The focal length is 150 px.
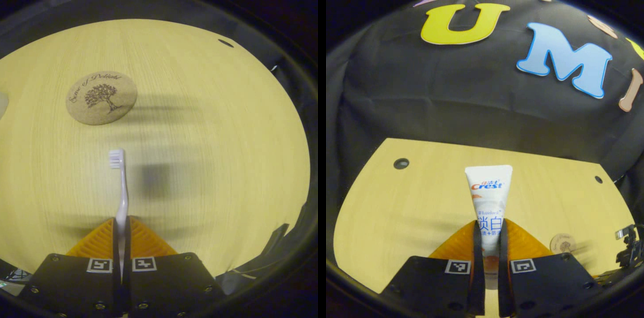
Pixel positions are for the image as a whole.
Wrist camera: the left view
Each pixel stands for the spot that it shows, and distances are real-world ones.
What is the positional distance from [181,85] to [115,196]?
7.29 inches

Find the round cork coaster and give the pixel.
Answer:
(102,98)

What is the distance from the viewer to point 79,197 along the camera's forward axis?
5.35 inches

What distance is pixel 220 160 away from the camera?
0.553 ft

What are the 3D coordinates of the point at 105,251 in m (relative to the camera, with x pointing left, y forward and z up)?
(0.032, 0.074, -0.074)

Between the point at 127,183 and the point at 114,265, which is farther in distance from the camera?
the point at 127,183

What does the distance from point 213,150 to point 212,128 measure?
0.106 ft

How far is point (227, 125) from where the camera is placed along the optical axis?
17.8cm

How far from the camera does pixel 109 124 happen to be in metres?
0.153

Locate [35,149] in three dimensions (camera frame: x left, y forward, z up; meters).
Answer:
(0.159, 0.132, 0.017)

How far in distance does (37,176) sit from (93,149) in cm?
8.8

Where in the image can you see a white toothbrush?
[123, 207]

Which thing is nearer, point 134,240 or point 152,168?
point 134,240

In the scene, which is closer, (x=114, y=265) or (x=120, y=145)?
(x=114, y=265)

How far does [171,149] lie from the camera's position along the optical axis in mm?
160

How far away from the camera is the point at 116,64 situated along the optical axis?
168 millimetres

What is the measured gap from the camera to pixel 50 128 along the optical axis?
5.50 inches

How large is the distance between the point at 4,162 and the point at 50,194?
11.2cm

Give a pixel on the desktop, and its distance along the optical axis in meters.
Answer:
(213,132), 0.172 meters

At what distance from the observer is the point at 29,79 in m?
0.141
